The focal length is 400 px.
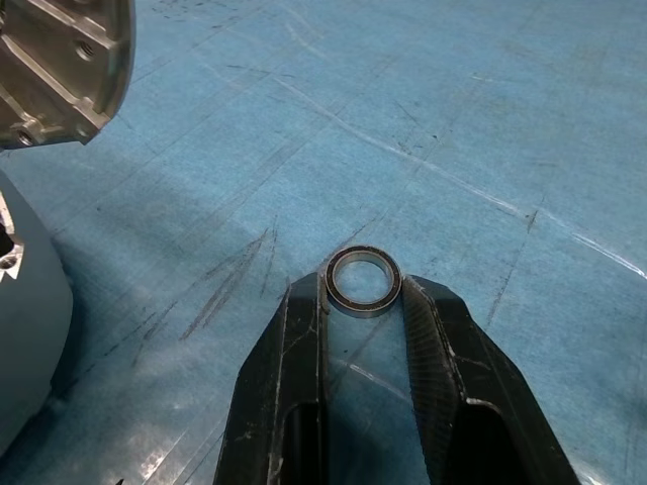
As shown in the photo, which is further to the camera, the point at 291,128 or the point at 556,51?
the point at 556,51

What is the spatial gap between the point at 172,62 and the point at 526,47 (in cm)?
16.5

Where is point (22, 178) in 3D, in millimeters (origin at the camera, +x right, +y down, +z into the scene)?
(-96, -21, 127)

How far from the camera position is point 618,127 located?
0.513 feet

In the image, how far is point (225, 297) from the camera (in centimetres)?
10.5

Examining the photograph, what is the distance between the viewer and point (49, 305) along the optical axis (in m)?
0.078

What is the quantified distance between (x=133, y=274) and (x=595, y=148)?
165mm

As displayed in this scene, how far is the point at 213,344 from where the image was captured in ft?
0.319

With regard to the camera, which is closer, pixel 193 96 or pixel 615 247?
pixel 615 247

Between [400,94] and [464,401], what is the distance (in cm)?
13.4

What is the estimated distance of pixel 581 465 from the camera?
83 mm

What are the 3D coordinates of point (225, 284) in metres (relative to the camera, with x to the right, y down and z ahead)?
(-0.025, 0.011, 0.107)

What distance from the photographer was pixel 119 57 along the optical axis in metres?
0.060

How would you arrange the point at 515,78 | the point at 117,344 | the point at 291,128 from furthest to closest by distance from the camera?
the point at 515,78 > the point at 291,128 > the point at 117,344

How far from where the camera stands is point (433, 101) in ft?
0.528

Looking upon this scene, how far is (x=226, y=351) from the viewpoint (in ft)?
0.317

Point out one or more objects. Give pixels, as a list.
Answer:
- small ring (363, 282)

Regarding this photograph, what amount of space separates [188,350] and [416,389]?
5.4cm
